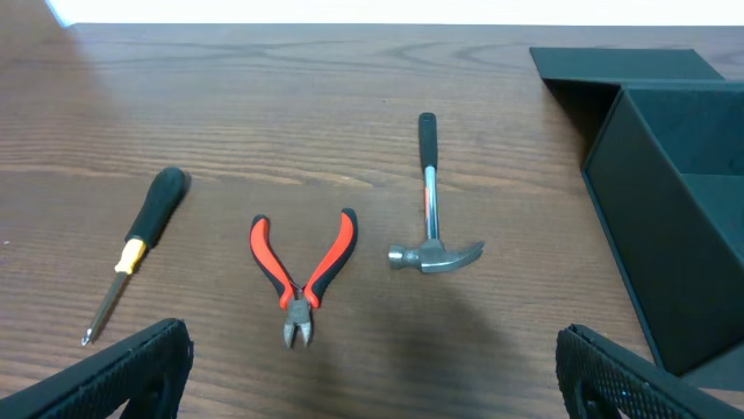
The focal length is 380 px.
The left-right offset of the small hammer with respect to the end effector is 3.8 cm to the right.
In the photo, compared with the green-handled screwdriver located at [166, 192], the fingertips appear lower.
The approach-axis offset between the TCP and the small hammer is 14.5 cm.
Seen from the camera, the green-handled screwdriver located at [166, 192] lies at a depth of 30.0 cm.
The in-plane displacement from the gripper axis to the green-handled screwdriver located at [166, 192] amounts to 16.5 cm to the left and 4.7 cm down.
